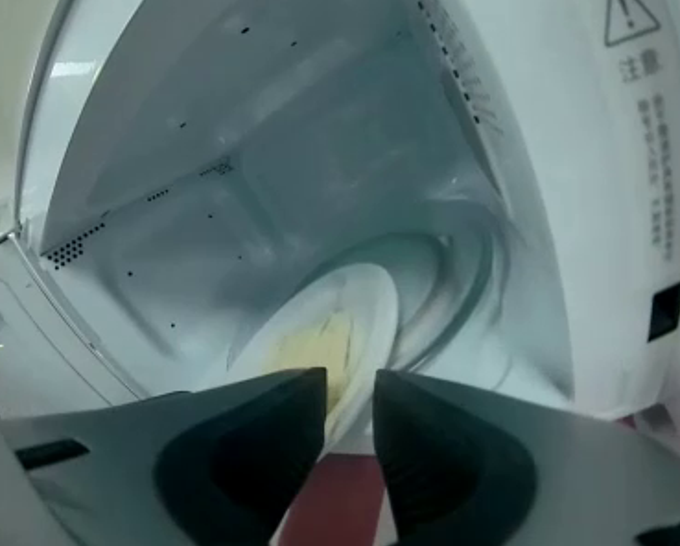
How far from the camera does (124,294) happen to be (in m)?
0.217

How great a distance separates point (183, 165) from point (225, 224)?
9.6 cm

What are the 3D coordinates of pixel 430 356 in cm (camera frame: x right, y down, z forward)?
(4.8, 4.6, 14.6)

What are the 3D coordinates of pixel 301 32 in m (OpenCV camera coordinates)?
(-0.029, -0.164, 0.148)

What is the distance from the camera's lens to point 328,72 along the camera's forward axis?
0.235 metres

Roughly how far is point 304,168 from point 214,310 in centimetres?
19.6

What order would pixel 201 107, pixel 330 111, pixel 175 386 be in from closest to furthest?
pixel 201 107 < pixel 175 386 < pixel 330 111

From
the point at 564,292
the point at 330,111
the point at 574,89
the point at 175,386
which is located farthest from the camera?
the point at 330,111

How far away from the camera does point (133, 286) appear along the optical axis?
0.230 metres

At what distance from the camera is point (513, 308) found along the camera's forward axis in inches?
5.13

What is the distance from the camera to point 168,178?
0.253 metres

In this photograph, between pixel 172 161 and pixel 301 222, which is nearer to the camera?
pixel 172 161

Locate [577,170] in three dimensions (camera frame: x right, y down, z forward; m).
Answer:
(0.046, -0.018, 0.040)

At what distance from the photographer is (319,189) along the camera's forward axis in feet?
1.097

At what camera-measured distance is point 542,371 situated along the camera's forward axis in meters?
0.097

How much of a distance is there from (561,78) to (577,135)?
0.011 m

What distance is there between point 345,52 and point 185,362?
32.5cm

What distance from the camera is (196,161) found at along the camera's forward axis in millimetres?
275

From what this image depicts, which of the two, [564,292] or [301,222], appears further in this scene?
[301,222]

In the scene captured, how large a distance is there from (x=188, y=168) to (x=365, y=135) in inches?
7.97

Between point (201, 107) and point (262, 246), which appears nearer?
point (201, 107)

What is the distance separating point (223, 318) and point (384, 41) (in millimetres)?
329

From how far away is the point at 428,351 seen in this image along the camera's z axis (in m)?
0.148
